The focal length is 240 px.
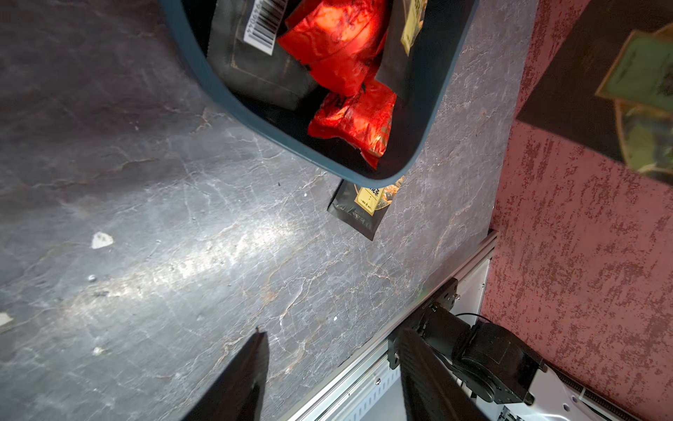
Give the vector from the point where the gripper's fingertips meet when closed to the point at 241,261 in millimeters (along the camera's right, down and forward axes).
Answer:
(-70, -13, 83)

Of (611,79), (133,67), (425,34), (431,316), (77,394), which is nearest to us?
(611,79)

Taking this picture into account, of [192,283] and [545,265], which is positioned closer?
[192,283]

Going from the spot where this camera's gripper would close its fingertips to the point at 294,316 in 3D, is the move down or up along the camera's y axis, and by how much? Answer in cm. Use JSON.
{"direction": "down", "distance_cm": 4.6}

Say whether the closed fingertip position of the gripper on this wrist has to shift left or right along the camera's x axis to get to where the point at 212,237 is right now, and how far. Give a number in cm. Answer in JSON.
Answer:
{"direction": "left", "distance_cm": 8.2}

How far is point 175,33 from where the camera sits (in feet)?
0.234

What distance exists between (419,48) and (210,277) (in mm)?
225

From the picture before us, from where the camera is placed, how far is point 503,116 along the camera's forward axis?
419 millimetres

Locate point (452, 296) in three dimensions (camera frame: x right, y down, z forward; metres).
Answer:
(0.236, 0.164, 0.470)

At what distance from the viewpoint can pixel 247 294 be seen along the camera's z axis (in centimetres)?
18.8

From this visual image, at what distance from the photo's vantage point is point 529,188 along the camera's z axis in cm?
51.5

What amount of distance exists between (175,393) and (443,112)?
372 mm

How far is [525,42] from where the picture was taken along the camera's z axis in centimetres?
39.6

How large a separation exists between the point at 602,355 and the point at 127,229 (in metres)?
0.817

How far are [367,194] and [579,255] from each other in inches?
21.07

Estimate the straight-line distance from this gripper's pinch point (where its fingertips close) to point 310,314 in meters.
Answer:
0.156

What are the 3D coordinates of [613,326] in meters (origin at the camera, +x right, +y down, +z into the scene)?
(0.556, 0.217, 0.467)

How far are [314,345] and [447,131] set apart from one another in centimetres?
29.8

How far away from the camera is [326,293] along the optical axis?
24.8 cm

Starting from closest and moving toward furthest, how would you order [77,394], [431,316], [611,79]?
[611,79], [77,394], [431,316]

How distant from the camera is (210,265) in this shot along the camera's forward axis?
0.164 m

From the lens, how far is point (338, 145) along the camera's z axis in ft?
0.530

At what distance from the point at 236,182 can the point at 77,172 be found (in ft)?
0.243

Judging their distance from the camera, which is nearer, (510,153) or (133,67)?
(133,67)

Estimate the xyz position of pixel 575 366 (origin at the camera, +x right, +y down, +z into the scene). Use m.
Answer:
(0.551, 0.334, 0.536)

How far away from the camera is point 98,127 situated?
0.370 ft

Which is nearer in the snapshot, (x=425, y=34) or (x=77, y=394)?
(x=77, y=394)
